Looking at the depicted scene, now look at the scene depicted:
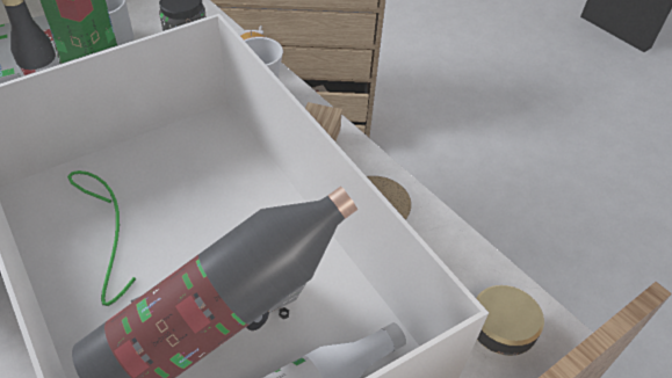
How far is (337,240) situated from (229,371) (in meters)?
0.239

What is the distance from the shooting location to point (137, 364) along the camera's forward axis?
0.578 m

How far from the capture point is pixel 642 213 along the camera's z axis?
214.1cm

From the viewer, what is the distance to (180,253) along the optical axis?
853 mm

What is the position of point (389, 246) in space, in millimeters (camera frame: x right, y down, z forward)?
(62, 68, 742)

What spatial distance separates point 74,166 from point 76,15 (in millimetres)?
245

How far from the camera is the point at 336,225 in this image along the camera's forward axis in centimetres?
62.6

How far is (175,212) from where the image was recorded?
35.44 inches

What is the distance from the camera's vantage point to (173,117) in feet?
3.350

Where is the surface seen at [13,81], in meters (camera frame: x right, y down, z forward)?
(-0.434, -0.145, 0.824)

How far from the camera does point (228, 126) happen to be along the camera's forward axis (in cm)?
102.5

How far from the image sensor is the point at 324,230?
0.613 metres

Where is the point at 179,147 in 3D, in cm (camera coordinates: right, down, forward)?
(-24.9, -6.6, 98.9)

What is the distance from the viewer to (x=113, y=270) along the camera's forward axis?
828 millimetres

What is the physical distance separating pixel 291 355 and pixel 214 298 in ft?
0.696
